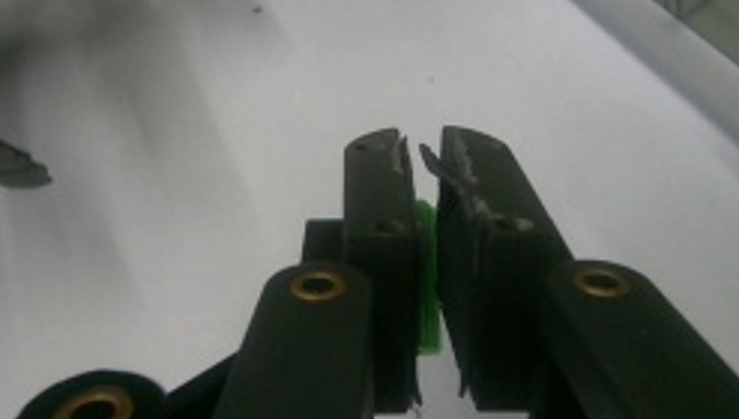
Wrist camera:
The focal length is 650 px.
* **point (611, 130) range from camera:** 153 millimetres
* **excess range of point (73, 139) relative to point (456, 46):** 58 millimetres
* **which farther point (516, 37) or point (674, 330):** point (516, 37)
